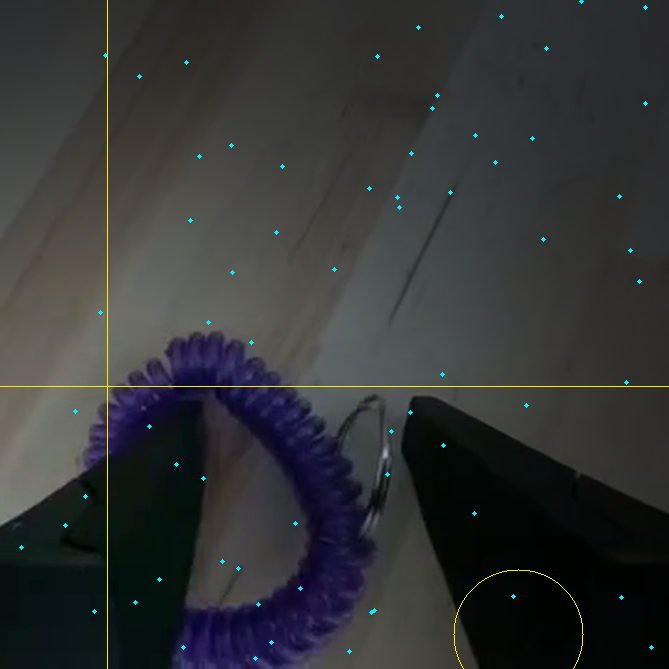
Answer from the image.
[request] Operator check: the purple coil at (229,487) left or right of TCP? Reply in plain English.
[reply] Pretty sure it's left.
